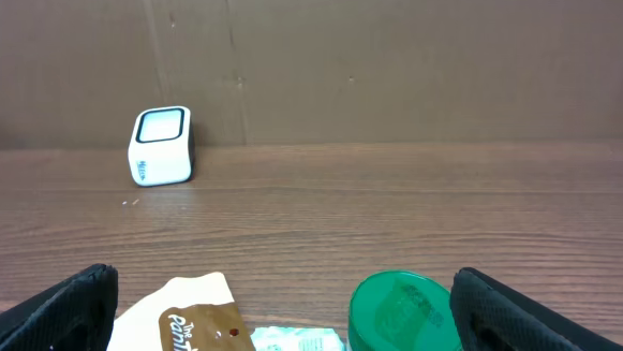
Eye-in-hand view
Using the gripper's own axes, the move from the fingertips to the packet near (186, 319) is 7.8 centimeters to the left, 15.5 centimeters down and 11.9 centimeters forward.
